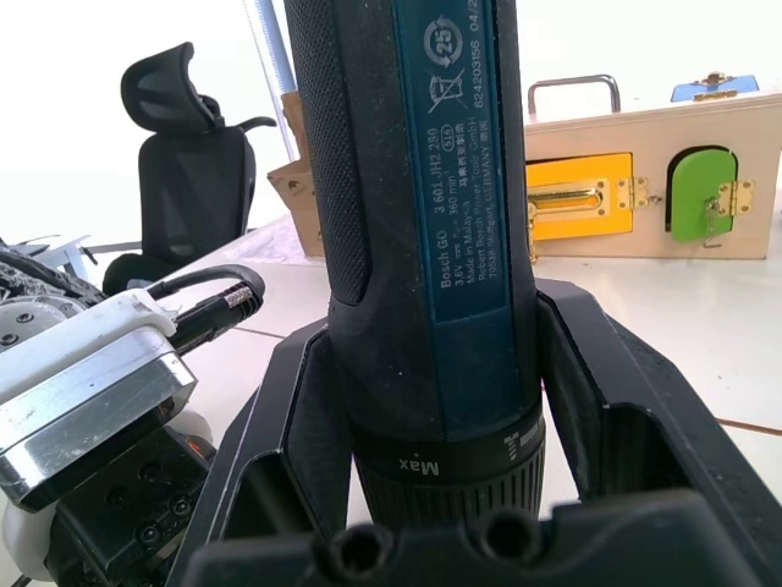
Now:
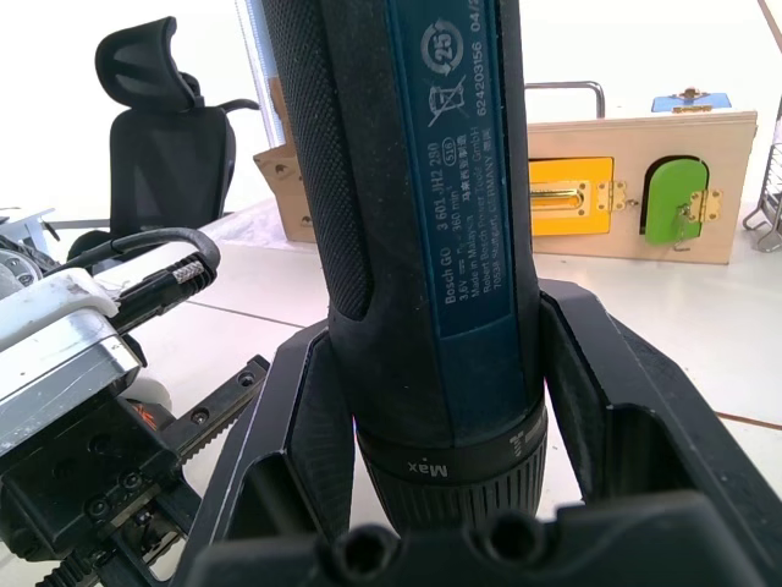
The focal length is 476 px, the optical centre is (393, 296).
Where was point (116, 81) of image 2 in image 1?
[141, 108]
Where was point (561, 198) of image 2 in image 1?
[579, 198]
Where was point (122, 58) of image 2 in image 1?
[145, 85]
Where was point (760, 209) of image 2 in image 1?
out of view
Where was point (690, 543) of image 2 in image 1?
on the gripper
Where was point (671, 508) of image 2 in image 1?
on the gripper
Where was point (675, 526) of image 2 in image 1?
on the gripper
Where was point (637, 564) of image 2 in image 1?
on the gripper
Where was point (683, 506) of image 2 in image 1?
on the gripper
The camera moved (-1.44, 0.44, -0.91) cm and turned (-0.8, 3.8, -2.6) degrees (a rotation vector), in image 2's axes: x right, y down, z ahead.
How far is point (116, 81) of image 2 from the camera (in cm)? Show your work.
Match in image 1: (141, 108)
Lens distortion: small
Without the rotation = (141, 108) rotated by (0.8, -3.8, 2.6) degrees = (107, 80)
Parallax in x = 107 - 116 = -9 px, too small to triangulate
Estimated depth: about 103.3 cm
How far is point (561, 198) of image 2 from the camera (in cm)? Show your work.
Match in image 1: (579, 198)
Lens distortion: small
Without the rotation = (579, 198) rotated by (0.8, -3.8, 2.6) degrees = (548, 201)
Parallax in x = 548 - 561 = -13 px
Pixels from centre = 548 - 393 = 155 px
Depth = (focal length * move right - pixels from centre * move ahead) / parallax = (476 * (-1.44) - 155 * (-0.91)) / (-13) = (-685.44 - (-141.05)) / (-13) = -544.39 / (-13) = 41.9 cm
